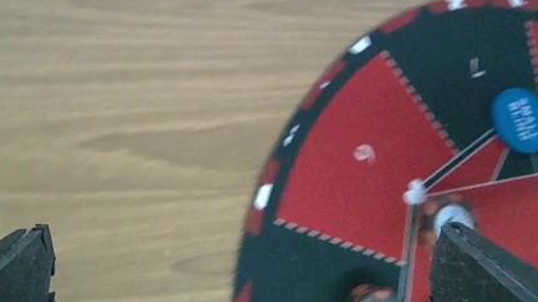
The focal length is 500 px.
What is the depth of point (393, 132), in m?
0.339
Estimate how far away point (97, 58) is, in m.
0.305
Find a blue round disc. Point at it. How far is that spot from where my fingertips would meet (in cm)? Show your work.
Where the fingertips would meet: at (240, 258), depth ≈ 9.5 cm
Blue round disc: at (518, 111), depth ≈ 36.6 cm
Forward = object depth - fingertip depth = 36.6 - 9.5 = 27.1 cm
Right of the fingertips ≈ 20.6 cm
Down from the fingertips ≈ -0.9 cm
Distance = √(forward² + right² + down²) = √(27.1² + 20.6² + (-0.9)²) = 34.1 cm
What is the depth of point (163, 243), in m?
0.284
